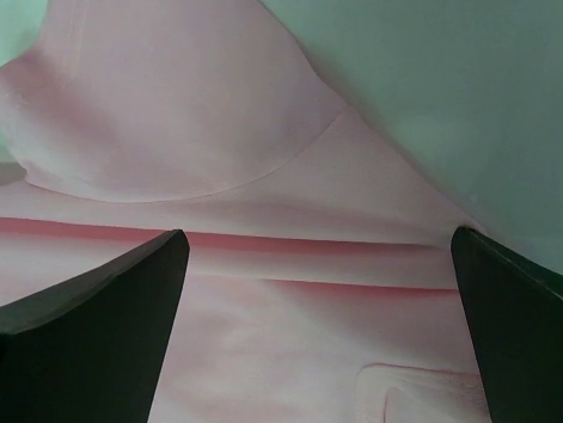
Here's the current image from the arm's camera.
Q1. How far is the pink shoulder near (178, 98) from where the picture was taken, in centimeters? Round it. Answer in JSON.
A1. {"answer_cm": 19}

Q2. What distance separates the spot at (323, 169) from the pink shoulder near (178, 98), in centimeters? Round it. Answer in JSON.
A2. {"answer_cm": 7}

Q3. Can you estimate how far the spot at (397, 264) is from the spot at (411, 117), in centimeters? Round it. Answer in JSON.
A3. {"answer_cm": 6}

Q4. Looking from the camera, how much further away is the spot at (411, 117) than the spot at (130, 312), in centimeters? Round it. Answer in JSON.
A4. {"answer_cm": 3}

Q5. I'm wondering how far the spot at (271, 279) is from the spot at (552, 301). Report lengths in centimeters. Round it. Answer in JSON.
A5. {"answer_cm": 13}

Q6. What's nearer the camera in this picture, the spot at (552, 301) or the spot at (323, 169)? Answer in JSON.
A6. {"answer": "spot at (552, 301)"}

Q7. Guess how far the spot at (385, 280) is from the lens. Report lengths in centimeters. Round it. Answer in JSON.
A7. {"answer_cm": 18}

